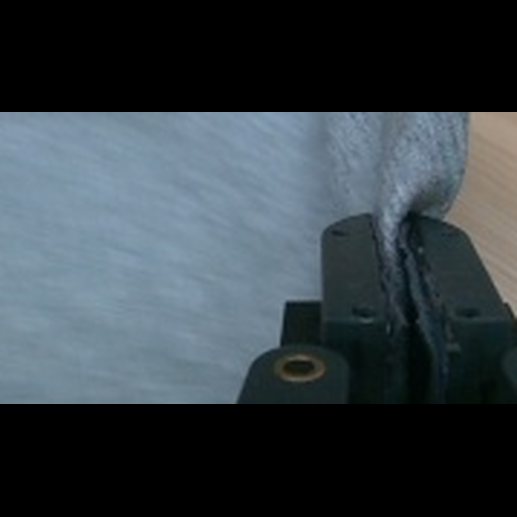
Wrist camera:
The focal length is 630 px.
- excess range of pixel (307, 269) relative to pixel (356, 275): 9 cm
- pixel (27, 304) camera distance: 19 cm
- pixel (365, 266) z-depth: 9 cm
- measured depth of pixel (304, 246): 18 cm
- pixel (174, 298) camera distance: 18 cm
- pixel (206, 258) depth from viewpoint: 19 cm
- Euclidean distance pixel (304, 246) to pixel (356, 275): 9 cm
